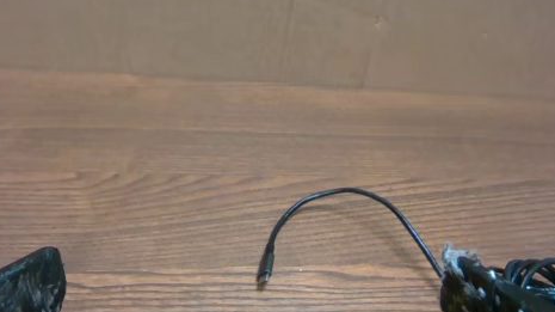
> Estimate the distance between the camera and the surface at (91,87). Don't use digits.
Fifty-three centimetres
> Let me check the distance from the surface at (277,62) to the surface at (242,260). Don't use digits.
Thirty-eight centimetres
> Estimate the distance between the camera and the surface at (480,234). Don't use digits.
Thirty-nine centimetres
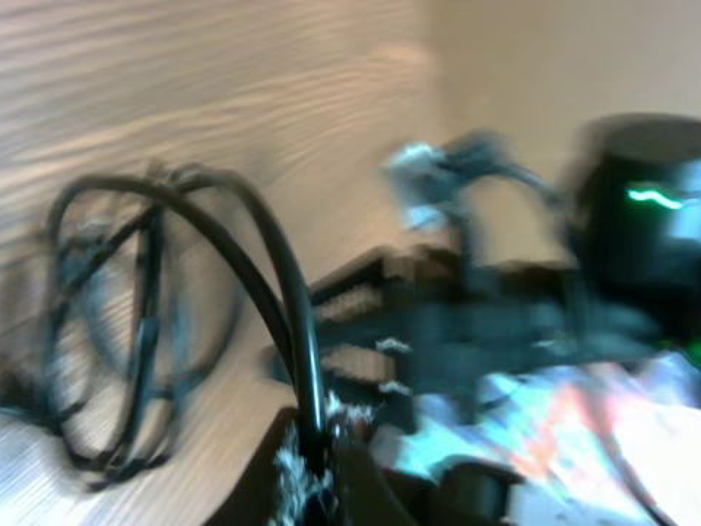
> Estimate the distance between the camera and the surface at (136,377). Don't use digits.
Twenty-seven centimetres
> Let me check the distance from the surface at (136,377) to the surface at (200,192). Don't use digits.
Thirteen centimetres
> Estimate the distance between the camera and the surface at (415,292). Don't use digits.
Twenty-one centimetres
